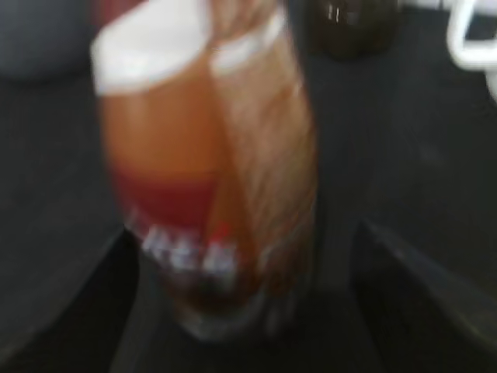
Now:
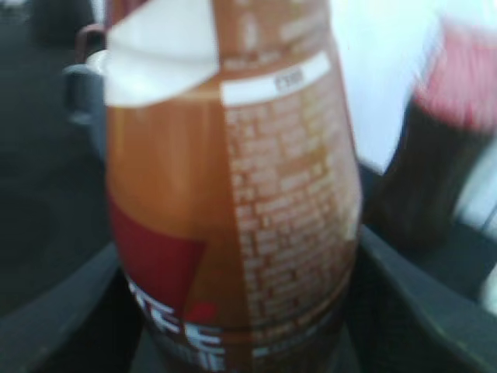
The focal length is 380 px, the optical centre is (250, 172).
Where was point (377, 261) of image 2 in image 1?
on the gripper
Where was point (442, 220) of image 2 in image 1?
[384, 12]
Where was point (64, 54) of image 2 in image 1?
out of view
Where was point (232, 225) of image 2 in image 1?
moved
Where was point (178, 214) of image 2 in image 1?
moved
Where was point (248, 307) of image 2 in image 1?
moved
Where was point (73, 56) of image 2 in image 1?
out of view
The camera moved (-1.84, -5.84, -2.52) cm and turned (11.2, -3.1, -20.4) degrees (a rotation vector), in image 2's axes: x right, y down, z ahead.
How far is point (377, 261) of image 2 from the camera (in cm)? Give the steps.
In image 1: it moves with the camera, so can't triangulate
Depth ≈ 8.8 cm
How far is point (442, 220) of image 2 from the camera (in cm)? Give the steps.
In image 1: (384, 12)
Lens distortion: small
Without the rotation = (384, 12) rotated by (-11.2, 3.1, 20.4) degrees = (434, 147)
Shift in y = 147 − 220 = -73 px
Pixels from centre = 147 − 172 = -25 px
Depth = (focal length × move down − pixels from centre × move ahead) ÷ shift = (380 × (-5.84) − (-25) × (-2.52)) ÷ (-73) = (-2219.2 − 63) ÷ (-73) = -2282.2 ÷ (-73) = 31.3 cm
